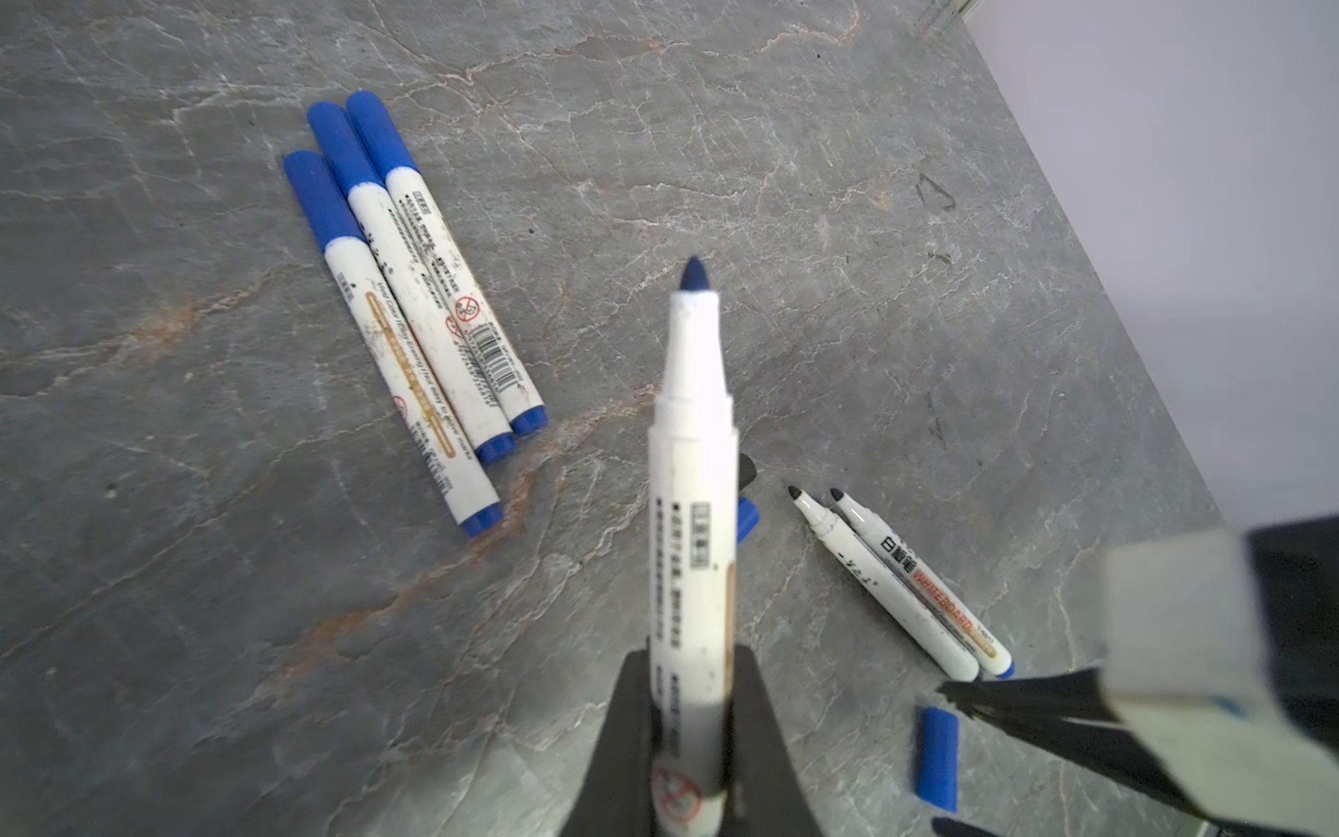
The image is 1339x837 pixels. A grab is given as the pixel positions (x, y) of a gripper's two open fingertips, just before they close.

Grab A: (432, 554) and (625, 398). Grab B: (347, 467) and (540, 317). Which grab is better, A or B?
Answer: B

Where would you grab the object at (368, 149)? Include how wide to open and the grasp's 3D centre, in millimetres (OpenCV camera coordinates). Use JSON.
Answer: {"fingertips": [[317, 334], [497, 281]], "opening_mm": 62, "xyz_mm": [-95, -36, 170]}

